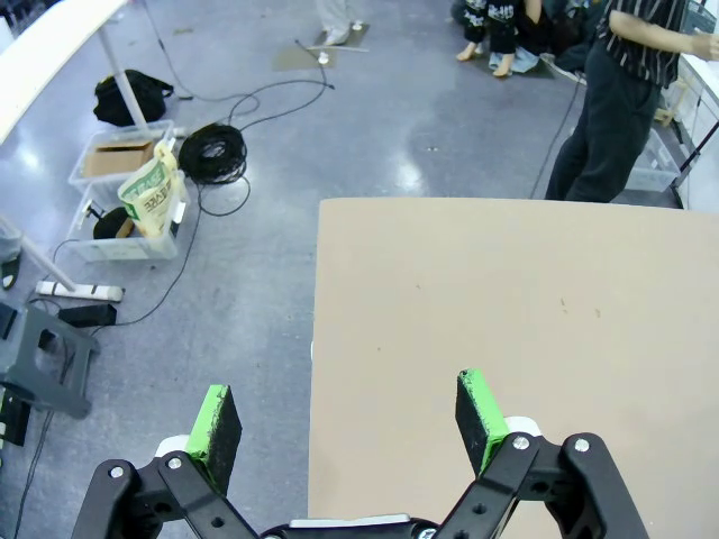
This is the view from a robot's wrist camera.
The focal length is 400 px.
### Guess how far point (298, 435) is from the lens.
Roughly 1360 millimetres from the viewpoint.

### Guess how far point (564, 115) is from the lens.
Roughly 2065 millimetres from the viewpoint.

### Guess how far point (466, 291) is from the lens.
Roughly 506 millimetres from the viewpoint.

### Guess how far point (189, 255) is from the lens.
Roughly 1718 millimetres from the viewpoint.

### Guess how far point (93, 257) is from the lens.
Roughly 1704 millimetres from the viewpoint.

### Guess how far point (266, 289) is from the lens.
Roughly 1622 millimetres from the viewpoint.

